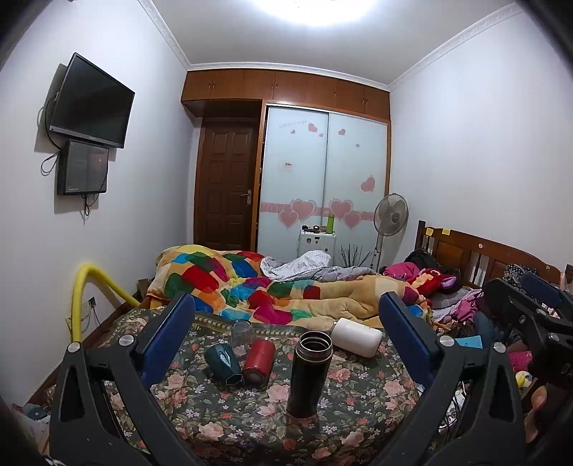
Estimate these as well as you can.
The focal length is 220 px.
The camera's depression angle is 11 degrees.
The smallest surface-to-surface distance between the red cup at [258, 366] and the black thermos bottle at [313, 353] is 8.4 cm.
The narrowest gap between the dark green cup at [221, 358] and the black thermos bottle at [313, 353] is 12.4 cm.
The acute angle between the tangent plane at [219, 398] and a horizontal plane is 0 degrees.
